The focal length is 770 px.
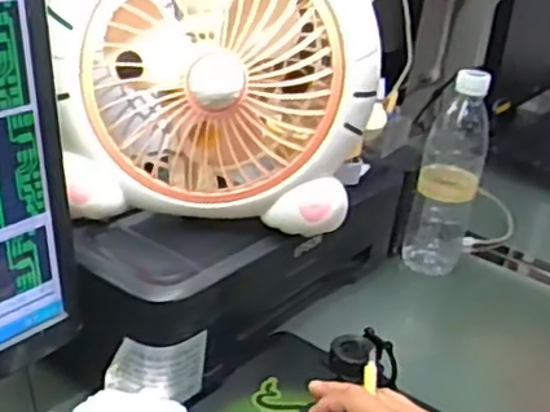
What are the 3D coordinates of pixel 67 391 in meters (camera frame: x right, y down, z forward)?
(-0.169, 0.152, 0.612)

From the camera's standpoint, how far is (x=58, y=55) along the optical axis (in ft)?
1.836

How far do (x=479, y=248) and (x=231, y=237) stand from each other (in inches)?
19.95

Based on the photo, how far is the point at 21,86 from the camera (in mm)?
499

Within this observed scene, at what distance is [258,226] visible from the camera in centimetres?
65.6

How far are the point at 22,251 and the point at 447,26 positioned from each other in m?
1.760

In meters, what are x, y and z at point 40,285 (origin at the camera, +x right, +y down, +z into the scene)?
(-0.170, 0.058, 0.547)

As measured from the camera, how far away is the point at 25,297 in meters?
0.536

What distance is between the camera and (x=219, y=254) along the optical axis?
0.636m

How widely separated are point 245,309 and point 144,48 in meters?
0.237

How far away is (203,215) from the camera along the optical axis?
63.5 cm

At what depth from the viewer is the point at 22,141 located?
511 mm

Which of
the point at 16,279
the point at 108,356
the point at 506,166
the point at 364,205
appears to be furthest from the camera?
the point at 506,166

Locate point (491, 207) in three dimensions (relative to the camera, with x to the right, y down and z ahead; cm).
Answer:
(31.6, 0.4, 114.0)

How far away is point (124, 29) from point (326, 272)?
371 millimetres

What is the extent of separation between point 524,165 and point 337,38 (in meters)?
0.853

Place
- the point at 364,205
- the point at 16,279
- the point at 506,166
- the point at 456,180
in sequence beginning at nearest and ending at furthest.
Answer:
1. the point at 16,279
2. the point at 364,205
3. the point at 456,180
4. the point at 506,166

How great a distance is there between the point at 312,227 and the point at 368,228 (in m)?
0.199

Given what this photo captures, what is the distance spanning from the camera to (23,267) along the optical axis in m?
0.532

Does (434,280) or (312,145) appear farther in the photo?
(434,280)

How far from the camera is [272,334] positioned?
75.2 cm

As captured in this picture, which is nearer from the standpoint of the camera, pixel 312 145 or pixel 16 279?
pixel 16 279

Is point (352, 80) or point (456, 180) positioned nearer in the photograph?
point (352, 80)
